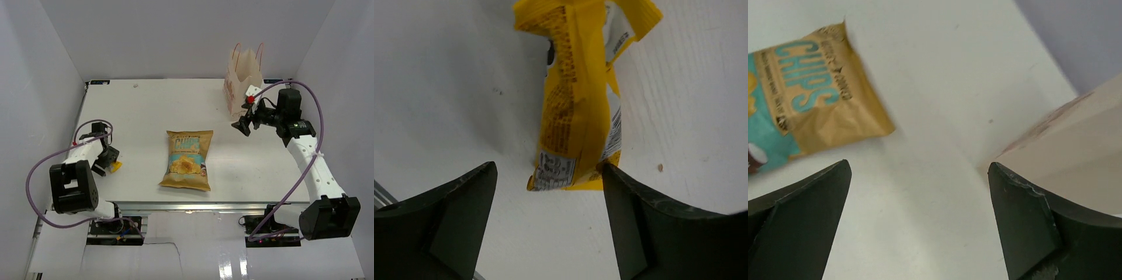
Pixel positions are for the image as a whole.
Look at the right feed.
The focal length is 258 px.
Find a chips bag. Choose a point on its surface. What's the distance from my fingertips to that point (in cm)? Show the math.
Where the fingertips would meet: at (919, 168), depth: about 14.9 cm
Chips bag: at (792, 102), depth: about 30.1 cm
Ahead = object depth - fingertip depth = 30.1 - 14.9 = 15.2 cm
Right of the fingertips: about -15.6 cm
Down from the fingertips: about -6.0 cm
Total distance = sqrt(ahead^2 + right^2 + down^2) = sqrt(15.2^2 + (-15.6)^2 + (-6.0)^2) = 22.6 cm
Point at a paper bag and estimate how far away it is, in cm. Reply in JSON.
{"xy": [1088, 149], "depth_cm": 22.2}
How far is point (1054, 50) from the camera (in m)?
0.558
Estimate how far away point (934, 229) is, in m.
0.388
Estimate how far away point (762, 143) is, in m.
0.295
